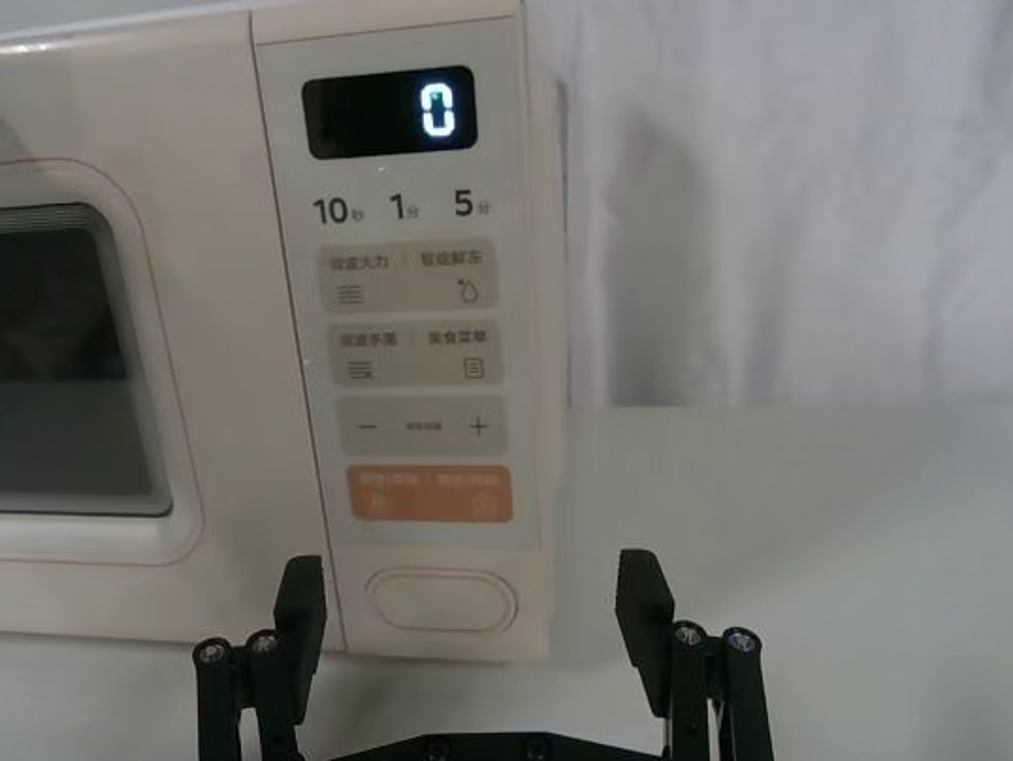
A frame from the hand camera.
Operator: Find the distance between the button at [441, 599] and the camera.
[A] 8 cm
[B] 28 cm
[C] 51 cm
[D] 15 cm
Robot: [B] 28 cm
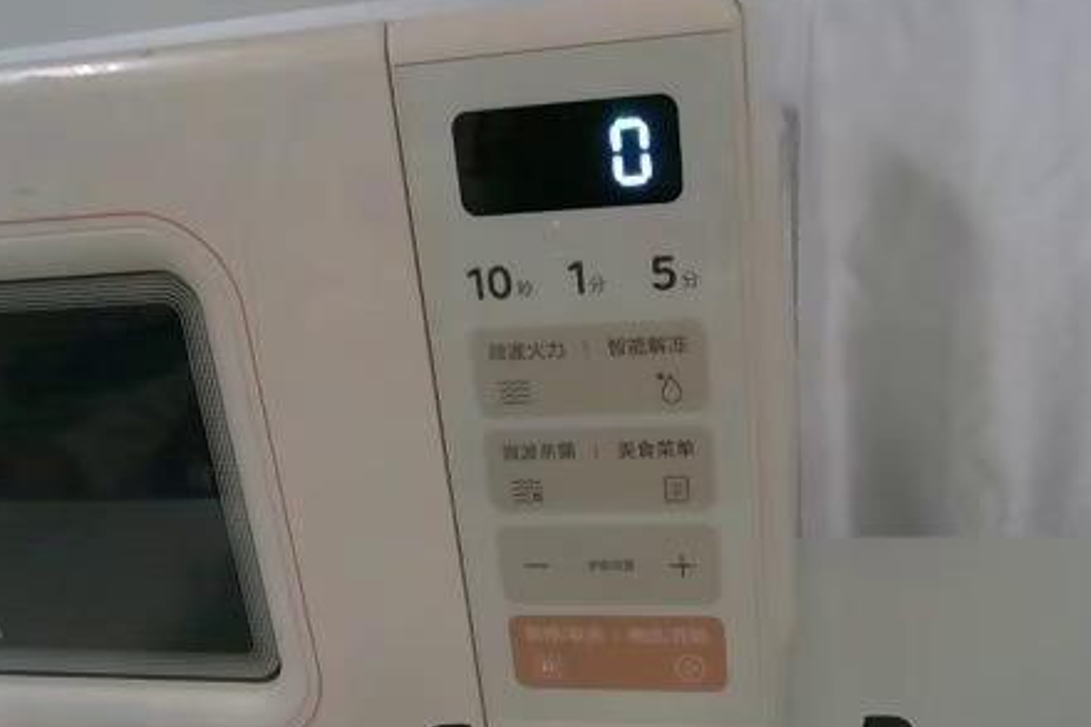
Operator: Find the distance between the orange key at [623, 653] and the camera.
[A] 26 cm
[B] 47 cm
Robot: [A] 26 cm
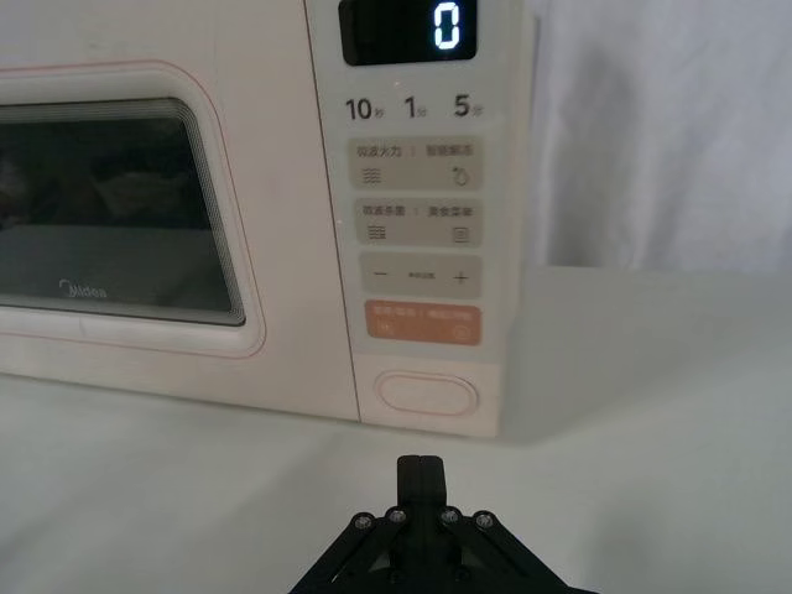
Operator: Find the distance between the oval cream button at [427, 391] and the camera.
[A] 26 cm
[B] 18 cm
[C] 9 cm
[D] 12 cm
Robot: [A] 26 cm
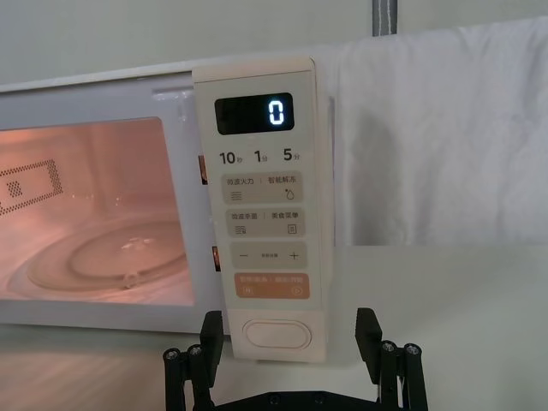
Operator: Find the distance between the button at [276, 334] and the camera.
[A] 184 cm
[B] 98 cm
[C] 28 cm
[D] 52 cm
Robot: [C] 28 cm
